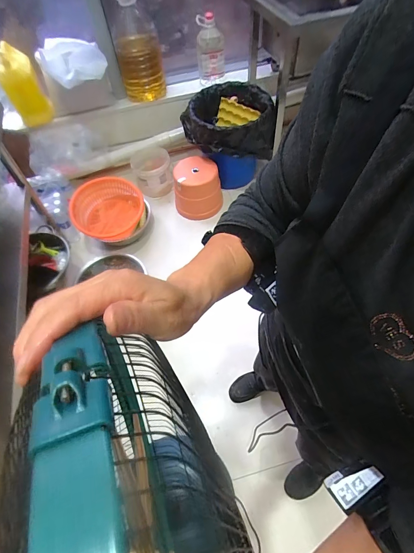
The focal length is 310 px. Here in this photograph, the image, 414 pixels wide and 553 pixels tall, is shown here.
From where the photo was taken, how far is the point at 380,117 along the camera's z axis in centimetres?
20.5

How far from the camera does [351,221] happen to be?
227 mm

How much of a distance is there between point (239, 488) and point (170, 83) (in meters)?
2.289

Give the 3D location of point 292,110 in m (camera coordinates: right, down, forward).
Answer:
(0.521, -1.011, 1.886)

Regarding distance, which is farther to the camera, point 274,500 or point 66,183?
point 66,183

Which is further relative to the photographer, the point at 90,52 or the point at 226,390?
the point at 90,52

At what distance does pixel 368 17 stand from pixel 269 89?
218.2 cm

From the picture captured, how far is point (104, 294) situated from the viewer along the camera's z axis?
0.655 ft

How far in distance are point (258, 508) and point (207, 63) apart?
2.242 meters

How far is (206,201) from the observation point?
1.854 meters

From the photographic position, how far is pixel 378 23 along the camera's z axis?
191 millimetres

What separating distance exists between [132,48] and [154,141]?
0.510 meters

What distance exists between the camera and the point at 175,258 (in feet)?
6.305

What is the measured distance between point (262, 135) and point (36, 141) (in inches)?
55.83

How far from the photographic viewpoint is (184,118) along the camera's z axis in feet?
5.691

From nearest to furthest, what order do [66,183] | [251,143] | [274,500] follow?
[274,500] → [251,143] → [66,183]

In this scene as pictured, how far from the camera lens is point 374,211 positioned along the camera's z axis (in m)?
0.213

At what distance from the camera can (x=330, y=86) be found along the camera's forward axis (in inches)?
8.73

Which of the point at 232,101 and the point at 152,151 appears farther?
the point at 152,151

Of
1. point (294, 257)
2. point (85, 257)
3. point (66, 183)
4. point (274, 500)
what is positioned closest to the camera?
point (294, 257)

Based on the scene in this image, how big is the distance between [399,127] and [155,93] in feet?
7.125

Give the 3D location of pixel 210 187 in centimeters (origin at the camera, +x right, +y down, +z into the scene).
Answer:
(2.1, -52.0, 180.4)

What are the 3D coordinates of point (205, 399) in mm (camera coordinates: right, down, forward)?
(-7, 523, 1314)
